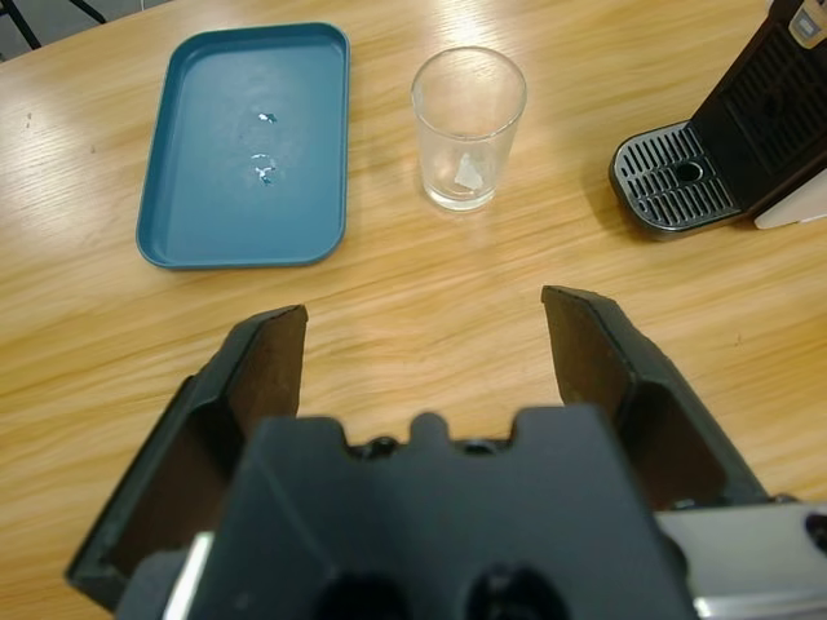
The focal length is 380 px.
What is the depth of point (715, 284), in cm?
28.7
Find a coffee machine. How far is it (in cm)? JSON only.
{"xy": [747, 158], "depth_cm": 25.4}
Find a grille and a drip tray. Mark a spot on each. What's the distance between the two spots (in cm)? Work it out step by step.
Grille: at (777, 97), depth ≈ 22.1 cm
Drip tray: at (667, 181), depth ≈ 28.1 cm
Offset in the image plane ≈ 4.3 cm
Depth offset = 28.1 - 22.1 = 6.0 cm
Total distance = sqrt(offset in the image plane^2 + depth offset^2) = sqrt(4.3^2 + 6.0^2) = 7.4 cm
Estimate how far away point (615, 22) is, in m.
0.35
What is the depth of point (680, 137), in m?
0.29
